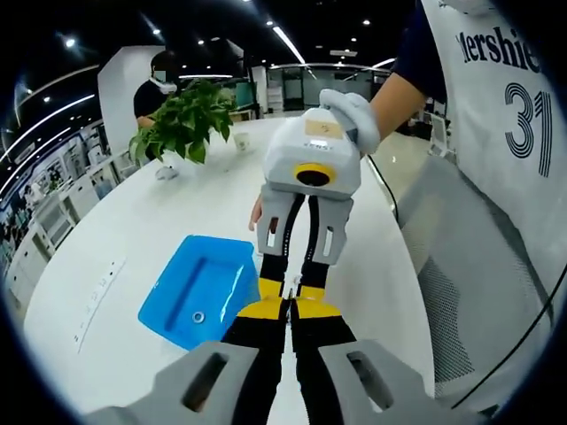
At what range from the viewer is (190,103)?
18.45 inches

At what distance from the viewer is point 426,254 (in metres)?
0.27

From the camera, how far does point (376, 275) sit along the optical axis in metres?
0.26

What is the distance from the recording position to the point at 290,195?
17.0 cm

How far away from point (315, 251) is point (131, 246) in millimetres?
440

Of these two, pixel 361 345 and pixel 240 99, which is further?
pixel 240 99

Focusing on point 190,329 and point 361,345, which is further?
point 190,329

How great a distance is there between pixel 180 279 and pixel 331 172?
0.883 feet

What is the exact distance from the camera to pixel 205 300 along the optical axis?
0.24 meters

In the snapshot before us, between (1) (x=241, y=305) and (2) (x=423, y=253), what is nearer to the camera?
(1) (x=241, y=305)

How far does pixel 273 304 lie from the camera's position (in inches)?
4.07

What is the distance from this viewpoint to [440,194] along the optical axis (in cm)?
25.9

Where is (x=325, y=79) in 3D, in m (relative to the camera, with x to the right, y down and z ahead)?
(1.261, -4.412, 4.880)

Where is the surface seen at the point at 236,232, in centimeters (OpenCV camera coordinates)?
(-9.9, 3.7, 36.1)

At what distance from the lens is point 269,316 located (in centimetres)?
8.7

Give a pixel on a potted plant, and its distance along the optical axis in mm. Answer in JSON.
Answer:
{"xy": [182, 125], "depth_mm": 442}

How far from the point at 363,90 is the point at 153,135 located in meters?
6.42

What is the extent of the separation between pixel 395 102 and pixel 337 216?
0.618 feet
